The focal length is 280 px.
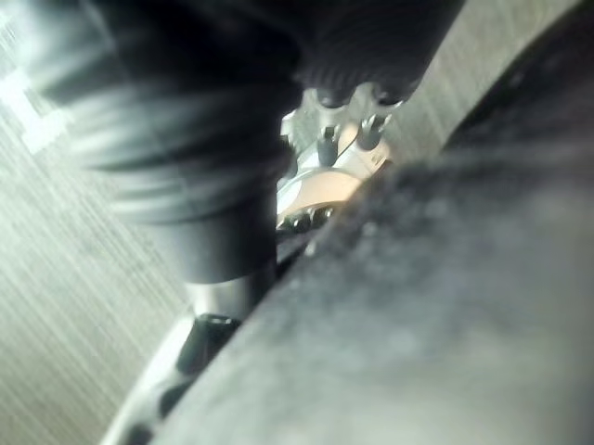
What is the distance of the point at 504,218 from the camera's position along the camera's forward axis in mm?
97

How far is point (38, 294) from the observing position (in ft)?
2.199

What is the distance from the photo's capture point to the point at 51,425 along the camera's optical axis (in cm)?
76.9

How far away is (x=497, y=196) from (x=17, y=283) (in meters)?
0.932

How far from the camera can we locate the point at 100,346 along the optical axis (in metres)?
0.691

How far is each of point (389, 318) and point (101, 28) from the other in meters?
0.096

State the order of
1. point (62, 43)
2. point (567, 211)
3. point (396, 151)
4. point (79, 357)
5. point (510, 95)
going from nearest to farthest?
point (62, 43) < point (510, 95) < point (567, 211) < point (396, 151) < point (79, 357)

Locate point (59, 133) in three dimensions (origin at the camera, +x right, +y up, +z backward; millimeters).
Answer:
(-473, 208, -577)

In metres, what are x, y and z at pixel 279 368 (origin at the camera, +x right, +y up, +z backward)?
(-0.003, -0.042, -0.087)

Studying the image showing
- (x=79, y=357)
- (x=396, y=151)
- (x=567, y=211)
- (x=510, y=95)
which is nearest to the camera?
(x=510, y=95)

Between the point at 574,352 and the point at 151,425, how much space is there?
9.8cm

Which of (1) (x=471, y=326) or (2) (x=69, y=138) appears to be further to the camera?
(2) (x=69, y=138)

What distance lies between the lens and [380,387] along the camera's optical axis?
0.077 metres

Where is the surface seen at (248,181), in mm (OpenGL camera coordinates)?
(-9, 12, -63)

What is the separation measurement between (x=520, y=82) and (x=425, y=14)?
1.16 inches

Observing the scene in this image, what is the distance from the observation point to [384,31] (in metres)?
0.068

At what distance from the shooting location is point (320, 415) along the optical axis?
0.253ft

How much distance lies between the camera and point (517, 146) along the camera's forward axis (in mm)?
52

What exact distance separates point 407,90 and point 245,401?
0.124 meters

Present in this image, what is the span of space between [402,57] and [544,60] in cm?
3.4

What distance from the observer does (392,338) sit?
0.085 m

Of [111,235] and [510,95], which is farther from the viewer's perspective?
[111,235]

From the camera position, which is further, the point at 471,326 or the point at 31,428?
the point at 31,428
